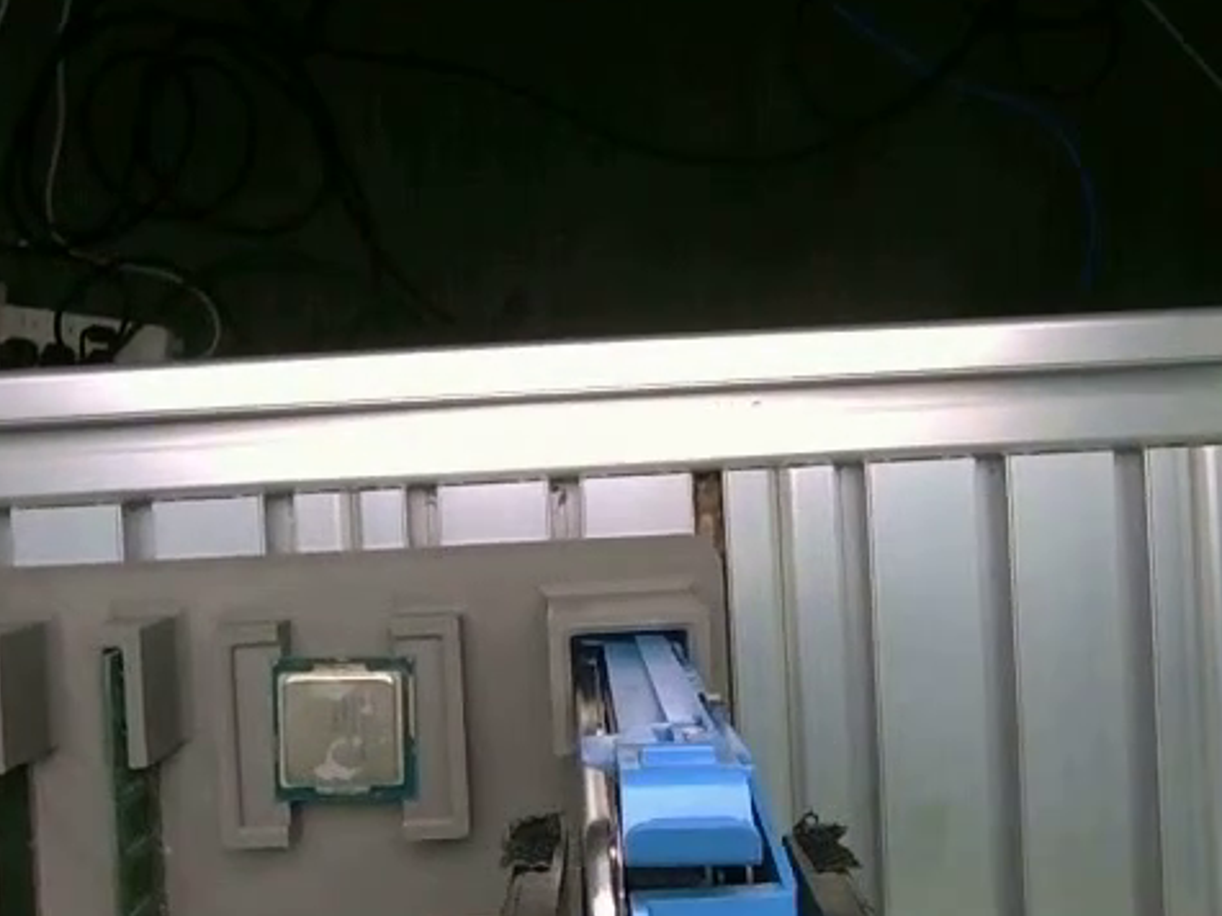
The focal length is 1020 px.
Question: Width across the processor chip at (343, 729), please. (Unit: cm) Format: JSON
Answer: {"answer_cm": 3.5}

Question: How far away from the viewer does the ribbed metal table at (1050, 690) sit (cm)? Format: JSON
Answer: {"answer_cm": 28.1}

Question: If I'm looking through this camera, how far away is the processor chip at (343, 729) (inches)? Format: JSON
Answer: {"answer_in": 10.2}

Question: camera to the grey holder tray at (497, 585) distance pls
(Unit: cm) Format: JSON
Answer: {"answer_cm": 27.2}

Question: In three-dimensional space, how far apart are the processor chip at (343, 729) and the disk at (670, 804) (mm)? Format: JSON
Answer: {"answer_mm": 150}

